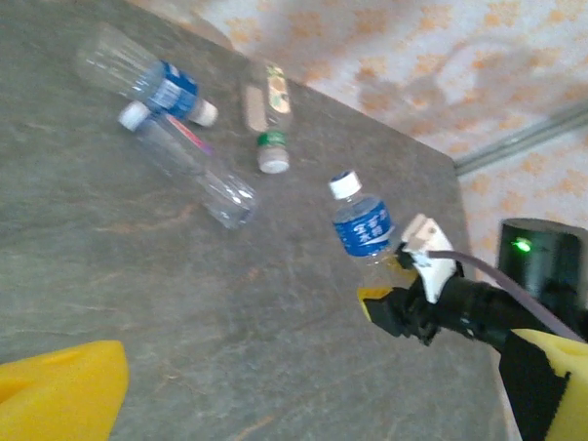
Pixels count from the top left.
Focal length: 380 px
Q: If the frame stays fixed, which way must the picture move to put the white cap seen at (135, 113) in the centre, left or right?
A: Right.
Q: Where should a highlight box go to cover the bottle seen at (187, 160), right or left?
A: Left.
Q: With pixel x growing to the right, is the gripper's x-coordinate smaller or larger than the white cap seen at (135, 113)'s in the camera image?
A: Larger.
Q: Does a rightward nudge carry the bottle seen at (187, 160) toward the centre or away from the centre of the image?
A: Toward the centre.
